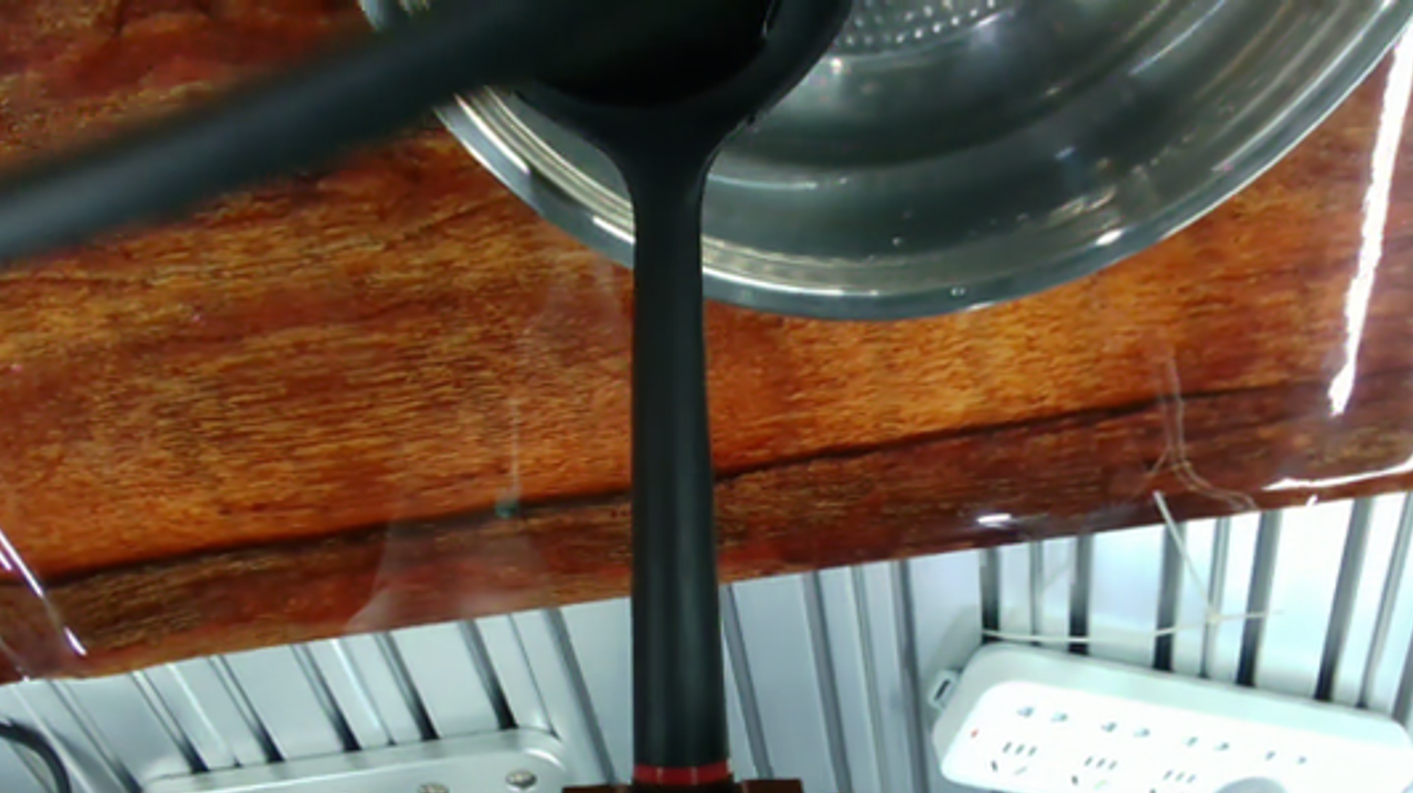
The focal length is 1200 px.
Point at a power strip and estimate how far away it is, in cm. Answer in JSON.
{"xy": [1161, 759], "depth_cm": 58.9}
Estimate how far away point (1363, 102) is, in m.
0.41
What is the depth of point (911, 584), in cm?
55.0
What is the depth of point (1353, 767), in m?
0.60
